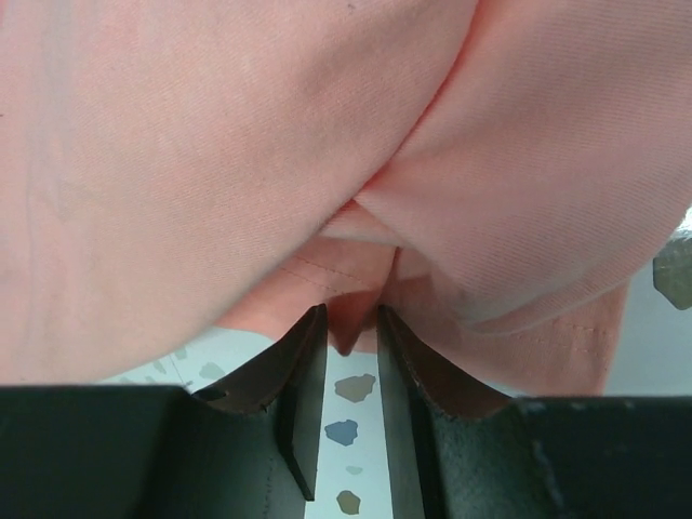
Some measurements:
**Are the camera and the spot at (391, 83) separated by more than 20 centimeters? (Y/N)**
N

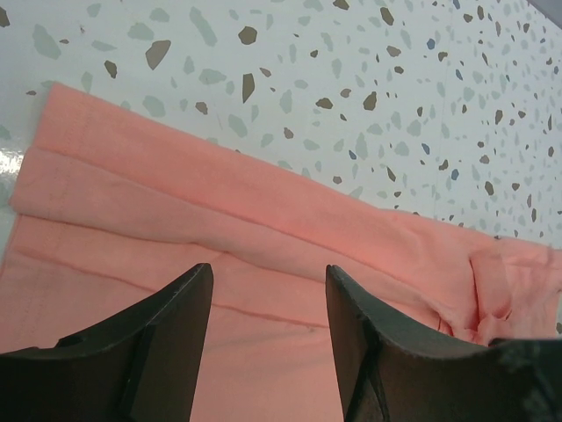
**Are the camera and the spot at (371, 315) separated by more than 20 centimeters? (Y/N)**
N

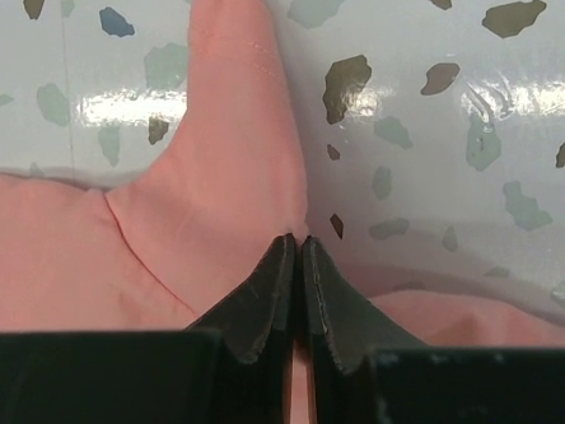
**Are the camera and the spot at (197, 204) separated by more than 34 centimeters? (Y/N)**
N

